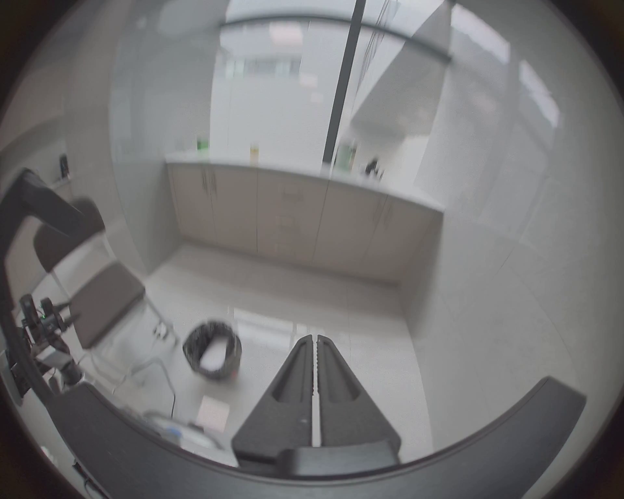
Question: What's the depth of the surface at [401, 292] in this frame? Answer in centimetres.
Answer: It's 130.2 cm away.

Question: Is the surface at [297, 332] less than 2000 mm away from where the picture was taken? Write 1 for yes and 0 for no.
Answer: 1

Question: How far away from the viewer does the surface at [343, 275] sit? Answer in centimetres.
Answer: Approximately 143.0 cm.

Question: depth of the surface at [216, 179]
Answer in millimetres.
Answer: I'd estimate 1013 mm.

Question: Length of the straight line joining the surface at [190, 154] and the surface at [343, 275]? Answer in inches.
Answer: Roughly 63.8 in in a straight line.

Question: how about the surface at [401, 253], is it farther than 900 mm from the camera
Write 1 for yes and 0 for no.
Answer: 1

